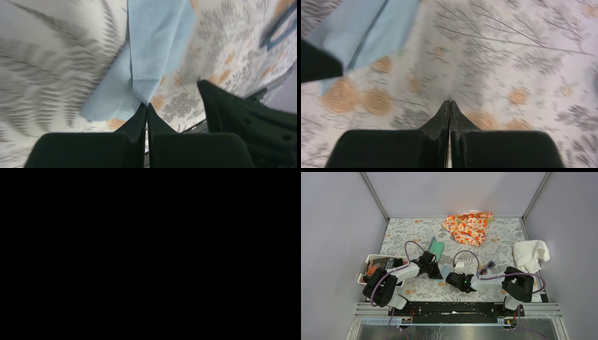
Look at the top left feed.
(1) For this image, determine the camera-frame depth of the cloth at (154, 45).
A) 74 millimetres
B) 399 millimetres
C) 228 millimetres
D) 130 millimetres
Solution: D
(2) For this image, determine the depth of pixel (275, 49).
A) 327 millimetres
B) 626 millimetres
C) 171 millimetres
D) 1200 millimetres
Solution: A
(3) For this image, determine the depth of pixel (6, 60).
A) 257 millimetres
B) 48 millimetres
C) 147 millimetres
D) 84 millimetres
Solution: D
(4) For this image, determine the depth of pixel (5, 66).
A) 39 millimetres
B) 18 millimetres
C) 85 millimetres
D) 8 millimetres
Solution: C
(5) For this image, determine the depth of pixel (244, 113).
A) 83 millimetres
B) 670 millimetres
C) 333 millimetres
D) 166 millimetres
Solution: D
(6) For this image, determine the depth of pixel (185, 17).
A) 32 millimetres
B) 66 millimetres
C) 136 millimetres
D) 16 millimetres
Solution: C
